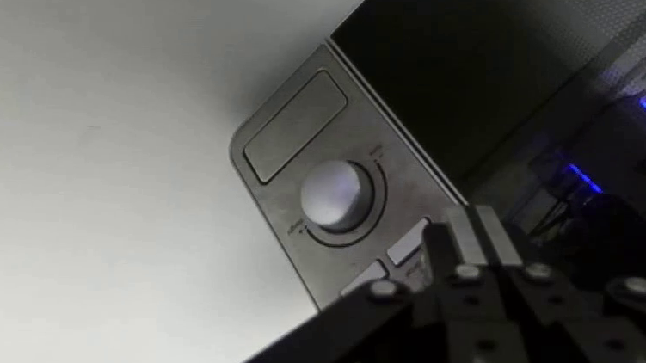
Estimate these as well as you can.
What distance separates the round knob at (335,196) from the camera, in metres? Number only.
0.251
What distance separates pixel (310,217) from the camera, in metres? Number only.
0.256
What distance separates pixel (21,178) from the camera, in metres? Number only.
0.280
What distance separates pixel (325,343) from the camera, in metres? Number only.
0.104
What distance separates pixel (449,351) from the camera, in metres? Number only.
0.093
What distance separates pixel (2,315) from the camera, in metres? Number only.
0.344
